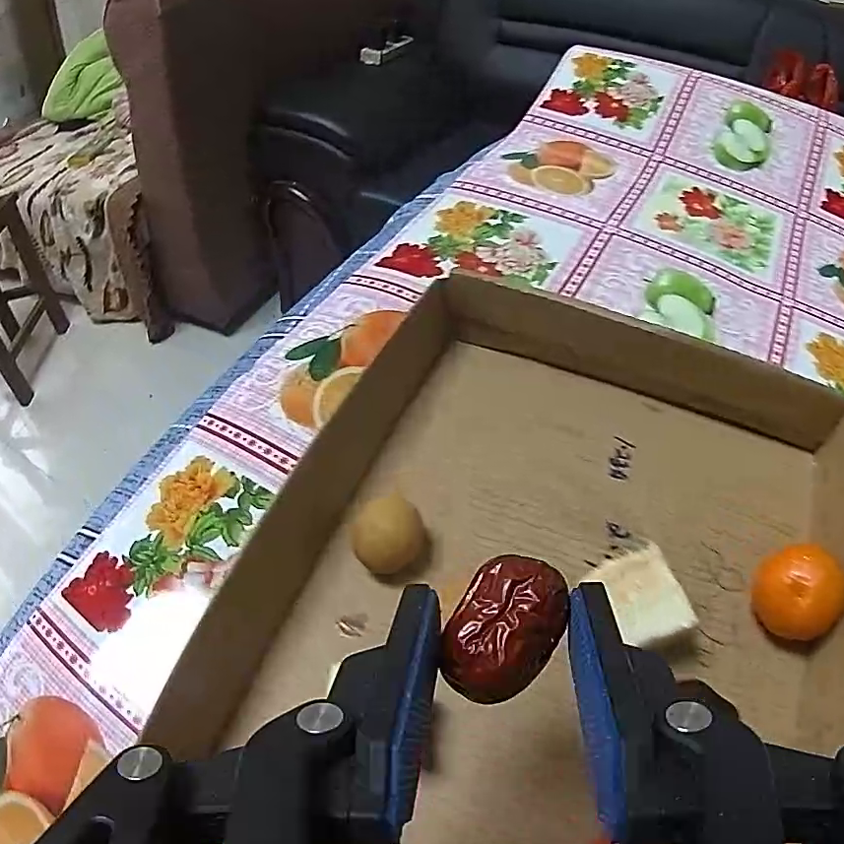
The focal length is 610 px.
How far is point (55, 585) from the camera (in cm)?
20.2
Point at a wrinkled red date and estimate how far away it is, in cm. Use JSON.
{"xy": [505, 629], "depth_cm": 11.3}
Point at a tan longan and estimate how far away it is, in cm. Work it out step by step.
Position in the image: (387, 531)
Edge pixels: (353, 553), (424, 523)
Apparent size = sqrt((424 - 353)**2 + (553 - 523)**2) = 77 px
Real size ~ 2.7 cm
Distance = focal length * real size / apparent size = 610 * 2.7 / 77 = 21.4 cm
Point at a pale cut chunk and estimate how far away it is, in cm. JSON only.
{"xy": [651, 595], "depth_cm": 18.9}
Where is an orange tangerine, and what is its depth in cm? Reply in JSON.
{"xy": [799, 593], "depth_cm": 19.3}
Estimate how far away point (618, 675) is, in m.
0.089
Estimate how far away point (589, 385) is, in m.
0.285
